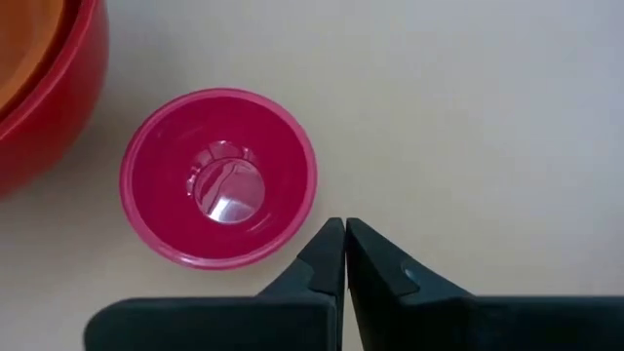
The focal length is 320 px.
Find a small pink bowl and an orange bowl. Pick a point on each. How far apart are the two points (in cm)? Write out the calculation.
Small pink bowl: pixel (217, 181), depth ≈ 23.3 cm
Orange bowl: pixel (26, 29), depth ≈ 22.7 cm
Difference in the image plane ≈ 17.6 cm
Depth difference = 23.3 − 22.7 = 0.6 cm
Distance = √(difference in the image plane² + depth difference²) = √(17.6² + 0.6²) = 17.6 cm
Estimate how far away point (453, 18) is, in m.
0.34
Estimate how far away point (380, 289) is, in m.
0.07
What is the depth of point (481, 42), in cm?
33.9
